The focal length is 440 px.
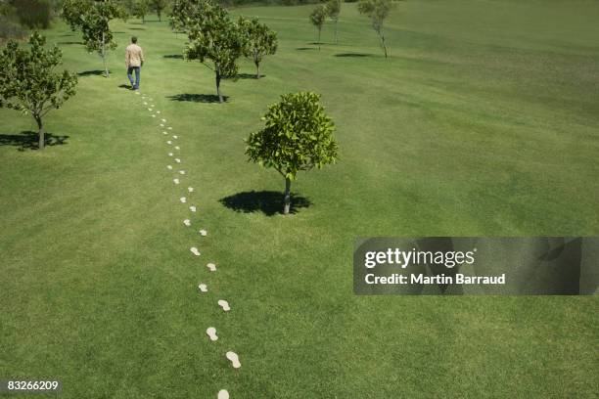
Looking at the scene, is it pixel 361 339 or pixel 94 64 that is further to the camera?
pixel 94 64

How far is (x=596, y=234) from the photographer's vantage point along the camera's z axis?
15.2m

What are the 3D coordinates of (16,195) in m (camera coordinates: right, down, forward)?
(-10.23, -0.16, 15.80)

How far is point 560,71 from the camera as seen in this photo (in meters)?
49.0

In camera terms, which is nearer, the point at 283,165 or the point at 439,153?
the point at 283,165

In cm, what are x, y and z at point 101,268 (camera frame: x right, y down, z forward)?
(-550, 191, 1214)

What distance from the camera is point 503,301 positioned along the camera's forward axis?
11695mm

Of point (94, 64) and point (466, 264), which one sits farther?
point (94, 64)

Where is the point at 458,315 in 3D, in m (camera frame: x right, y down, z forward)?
(4.03, 2.94, 11.08)

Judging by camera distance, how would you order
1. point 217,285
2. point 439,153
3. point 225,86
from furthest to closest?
point 225,86, point 439,153, point 217,285

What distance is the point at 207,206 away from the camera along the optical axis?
15961mm

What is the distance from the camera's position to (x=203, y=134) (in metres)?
23.9

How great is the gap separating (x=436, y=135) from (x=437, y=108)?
22.3ft

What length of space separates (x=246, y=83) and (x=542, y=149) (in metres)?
23.9

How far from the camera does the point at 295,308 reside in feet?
36.2

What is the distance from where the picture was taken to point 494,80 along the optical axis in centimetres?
4459

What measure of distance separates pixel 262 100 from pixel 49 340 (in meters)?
25.2

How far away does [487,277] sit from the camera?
12430 mm

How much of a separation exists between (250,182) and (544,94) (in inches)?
1295

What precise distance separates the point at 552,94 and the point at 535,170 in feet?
74.0

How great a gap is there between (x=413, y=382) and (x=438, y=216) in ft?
26.6

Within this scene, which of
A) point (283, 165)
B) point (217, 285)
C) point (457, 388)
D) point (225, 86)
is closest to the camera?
point (457, 388)

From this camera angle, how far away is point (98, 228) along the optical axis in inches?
554
